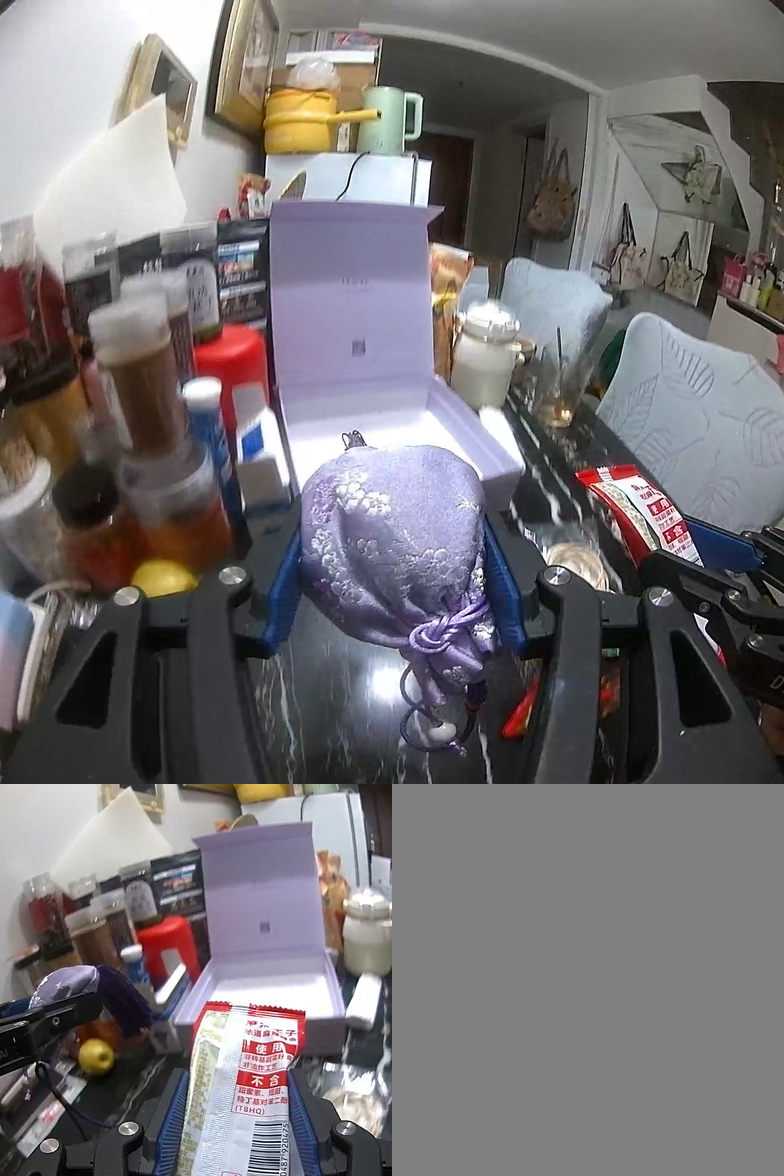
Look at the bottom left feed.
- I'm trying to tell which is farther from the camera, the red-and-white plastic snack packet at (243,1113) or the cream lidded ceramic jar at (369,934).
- the cream lidded ceramic jar
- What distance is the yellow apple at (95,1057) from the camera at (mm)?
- 370 mm
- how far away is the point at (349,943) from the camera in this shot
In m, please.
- 0.434 m
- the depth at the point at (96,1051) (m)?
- 0.374 m
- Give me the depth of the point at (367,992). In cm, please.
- 37.1 cm
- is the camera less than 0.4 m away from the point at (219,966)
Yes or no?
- no
